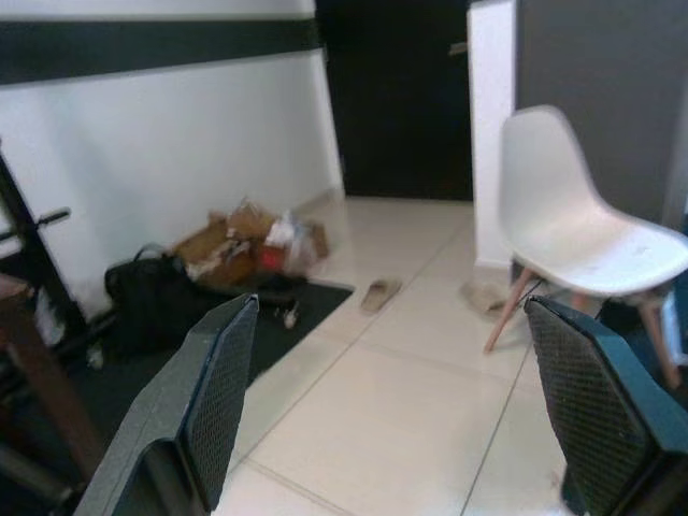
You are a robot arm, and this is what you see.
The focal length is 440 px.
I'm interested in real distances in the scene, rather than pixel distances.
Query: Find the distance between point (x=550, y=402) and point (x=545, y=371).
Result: 0.7 cm
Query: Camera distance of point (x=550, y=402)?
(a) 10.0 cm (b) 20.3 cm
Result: (a)
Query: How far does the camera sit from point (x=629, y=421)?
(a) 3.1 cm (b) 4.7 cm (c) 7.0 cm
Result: (c)
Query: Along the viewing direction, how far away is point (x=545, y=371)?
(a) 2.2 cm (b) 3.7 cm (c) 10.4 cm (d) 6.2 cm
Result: (c)
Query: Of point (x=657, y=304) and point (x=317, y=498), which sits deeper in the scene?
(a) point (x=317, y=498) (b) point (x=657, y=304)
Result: (b)
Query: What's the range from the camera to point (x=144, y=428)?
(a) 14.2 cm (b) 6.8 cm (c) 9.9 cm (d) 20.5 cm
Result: (b)
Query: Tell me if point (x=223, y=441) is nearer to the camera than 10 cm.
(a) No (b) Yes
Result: (b)
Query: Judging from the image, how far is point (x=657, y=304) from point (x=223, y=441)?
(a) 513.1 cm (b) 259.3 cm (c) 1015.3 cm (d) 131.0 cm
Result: (d)
